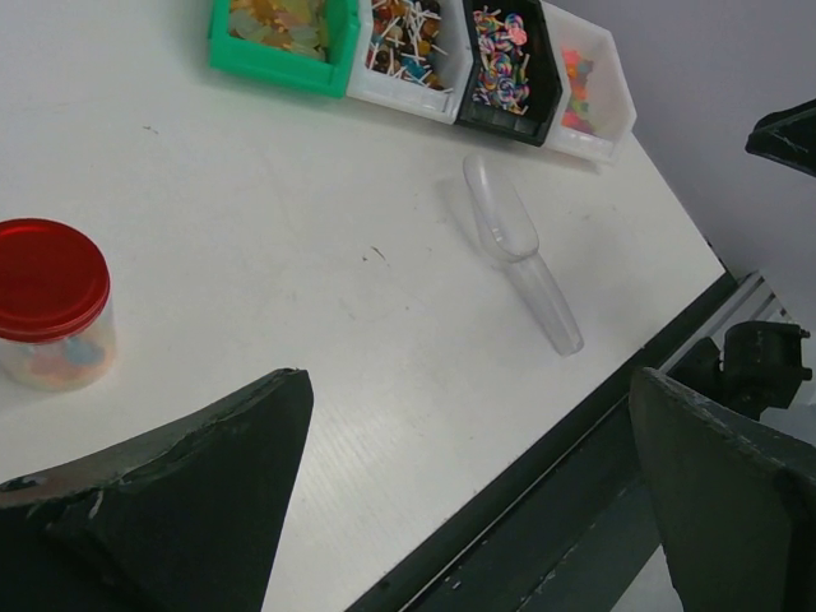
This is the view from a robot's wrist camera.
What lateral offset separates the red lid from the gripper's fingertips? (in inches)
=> left: 8.7
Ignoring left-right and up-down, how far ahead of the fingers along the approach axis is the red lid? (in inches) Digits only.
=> 4.3
